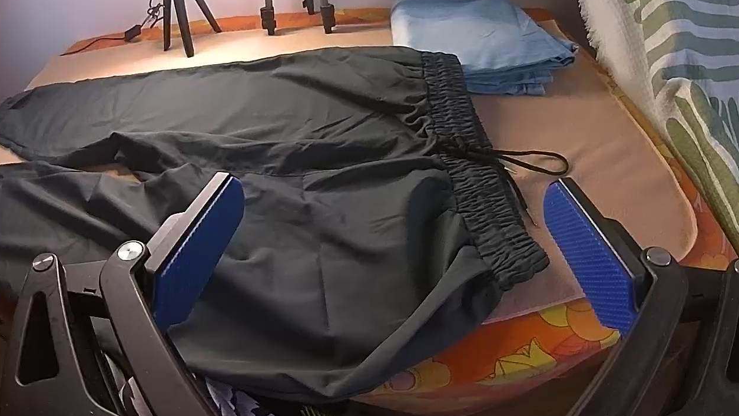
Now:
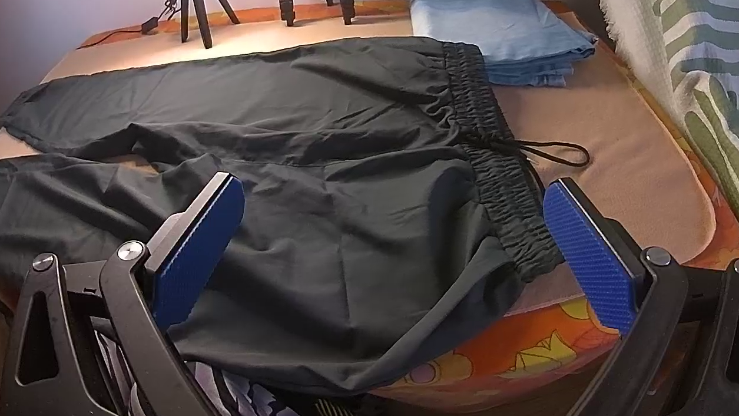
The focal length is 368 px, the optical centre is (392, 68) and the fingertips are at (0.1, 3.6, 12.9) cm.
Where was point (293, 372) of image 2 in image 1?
[274, 380]
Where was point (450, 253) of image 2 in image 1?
[428, 262]
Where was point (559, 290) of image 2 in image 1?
[537, 298]
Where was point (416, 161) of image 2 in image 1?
[393, 170]
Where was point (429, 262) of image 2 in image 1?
[407, 271]
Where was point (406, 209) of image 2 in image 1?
[384, 218]
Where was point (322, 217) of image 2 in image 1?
[300, 227]
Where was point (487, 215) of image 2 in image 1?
[464, 225]
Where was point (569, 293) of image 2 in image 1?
[548, 301]
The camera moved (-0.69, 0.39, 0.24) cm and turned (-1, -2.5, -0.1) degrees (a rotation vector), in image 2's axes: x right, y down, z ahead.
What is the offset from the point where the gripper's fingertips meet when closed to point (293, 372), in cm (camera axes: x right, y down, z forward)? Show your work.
Match in image 1: (274, 380)
Lens distortion: too large to triangulate
Estimated depth: about 19.3 cm
Right of the camera: about -7.3 cm
Down from the camera: about 22.4 cm
From the fingertips = (right, down, depth) - fingertips = (-7.3, 22.4, 19.3) - (0.1, 3.6, 12.9) = (-7.4, 18.8, 6.4) cm
If I closed now, would that point be between the fingertips? no
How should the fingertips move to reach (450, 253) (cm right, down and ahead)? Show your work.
Match in image 1: (428, 262)
Lens distortion: too large to triangulate
Estimated depth: about 28.8 cm
Right of the camera: about 5.1 cm
Down from the camera: about 16.1 cm
From the fingertips = (right, down, depth) - fingertips = (5.1, 16.1, 28.8) - (0.1, 3.6, 12.9) = (5.0, 12.5, 15.9) cm
If I closed now, would that point be between the fingertips? no
